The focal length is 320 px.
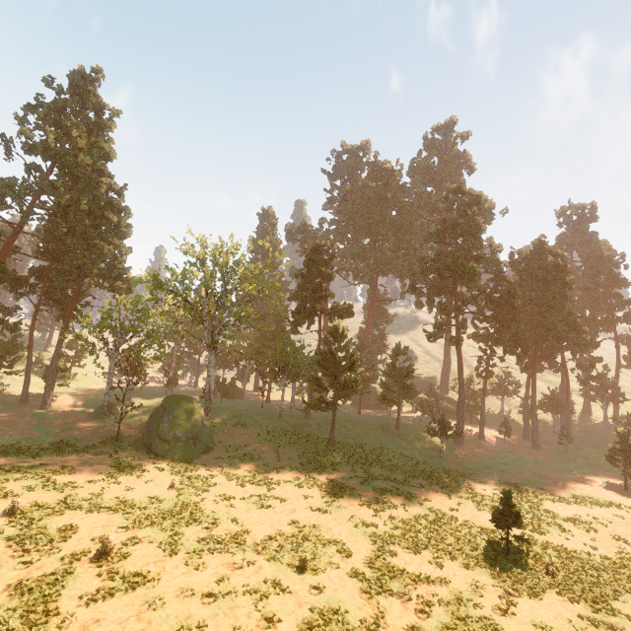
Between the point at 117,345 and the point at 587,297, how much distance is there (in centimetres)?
7447

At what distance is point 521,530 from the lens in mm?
21391

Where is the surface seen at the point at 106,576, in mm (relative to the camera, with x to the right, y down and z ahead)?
(-8473, 10597, 12820)

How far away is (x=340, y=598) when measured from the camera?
44.4 ft

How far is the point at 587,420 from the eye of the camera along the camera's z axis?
2197 inches

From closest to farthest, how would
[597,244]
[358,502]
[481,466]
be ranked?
[358,502] < [481,466] < [597,244]

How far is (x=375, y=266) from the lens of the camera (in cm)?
6059

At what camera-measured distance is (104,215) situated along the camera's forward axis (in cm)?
3853

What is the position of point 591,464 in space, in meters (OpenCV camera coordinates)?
(35.70, 19.35, 40.88)

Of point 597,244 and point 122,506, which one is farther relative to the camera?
point 597,244

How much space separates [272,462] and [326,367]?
11998 millimetres

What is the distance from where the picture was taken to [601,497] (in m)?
27.9

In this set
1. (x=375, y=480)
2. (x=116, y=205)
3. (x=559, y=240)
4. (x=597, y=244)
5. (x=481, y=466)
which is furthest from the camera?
(x=559, y=240)

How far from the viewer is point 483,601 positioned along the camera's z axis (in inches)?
560

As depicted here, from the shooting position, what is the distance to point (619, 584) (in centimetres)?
1642

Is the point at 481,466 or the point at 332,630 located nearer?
the point at 332,630

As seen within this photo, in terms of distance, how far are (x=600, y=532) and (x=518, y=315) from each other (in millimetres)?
30667

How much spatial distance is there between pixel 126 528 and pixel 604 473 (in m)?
50.8

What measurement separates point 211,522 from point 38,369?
56573 millimetres

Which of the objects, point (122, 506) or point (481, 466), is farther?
point (481, 466)

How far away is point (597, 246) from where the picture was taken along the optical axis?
197 ft

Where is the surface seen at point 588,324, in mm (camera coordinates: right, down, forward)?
(44715, 1536, 51750)

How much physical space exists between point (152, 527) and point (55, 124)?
46055 mm
